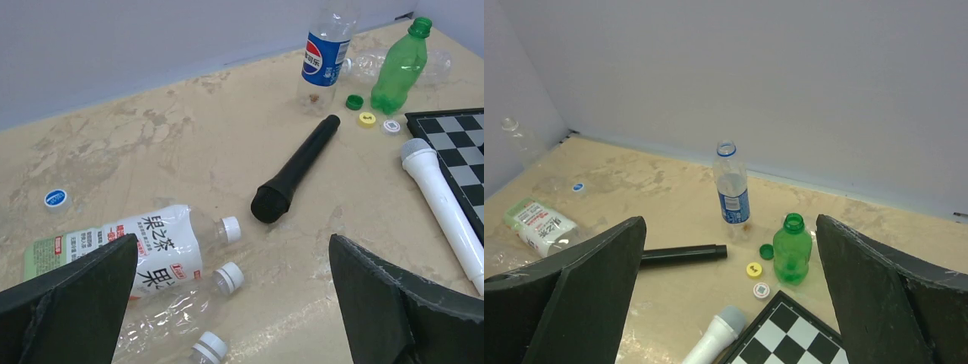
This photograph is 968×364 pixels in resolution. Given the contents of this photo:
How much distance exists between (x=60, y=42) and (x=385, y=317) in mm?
588

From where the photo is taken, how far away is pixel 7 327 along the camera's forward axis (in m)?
0.069

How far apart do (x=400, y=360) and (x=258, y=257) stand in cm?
34.0

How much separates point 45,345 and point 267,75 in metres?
0.622

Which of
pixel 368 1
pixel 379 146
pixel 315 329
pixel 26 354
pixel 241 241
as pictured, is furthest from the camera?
pixel 368 1

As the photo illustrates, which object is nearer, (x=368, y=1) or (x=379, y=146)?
(x=379, y=146)

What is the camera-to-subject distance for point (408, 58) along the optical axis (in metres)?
0.497

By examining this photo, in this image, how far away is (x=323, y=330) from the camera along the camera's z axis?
0.363 m

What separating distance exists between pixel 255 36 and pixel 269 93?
0.145m

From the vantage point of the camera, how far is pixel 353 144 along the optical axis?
0.537 meters

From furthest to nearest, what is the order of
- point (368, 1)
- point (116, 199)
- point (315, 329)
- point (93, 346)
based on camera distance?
point (368, 1)
point (116, 199)
point (315, 329)
point (93, 346)

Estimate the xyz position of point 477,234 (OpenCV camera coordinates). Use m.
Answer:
(0.313, 0.070, 0.423)

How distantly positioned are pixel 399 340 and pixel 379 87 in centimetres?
55.8

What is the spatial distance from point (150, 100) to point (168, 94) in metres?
0.033

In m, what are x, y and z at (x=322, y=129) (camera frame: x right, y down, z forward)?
(0.128, -0.083, 0.517)

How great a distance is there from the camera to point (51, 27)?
0.493 meters

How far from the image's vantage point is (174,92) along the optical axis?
605mm

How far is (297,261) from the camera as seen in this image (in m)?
0.413

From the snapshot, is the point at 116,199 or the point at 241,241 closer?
the point at 241,241

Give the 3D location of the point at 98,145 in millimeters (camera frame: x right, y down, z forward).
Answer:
(-226, -58, 522)

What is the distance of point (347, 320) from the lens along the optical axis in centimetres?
12.0

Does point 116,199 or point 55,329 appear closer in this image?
point 55,329

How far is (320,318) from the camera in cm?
37.1
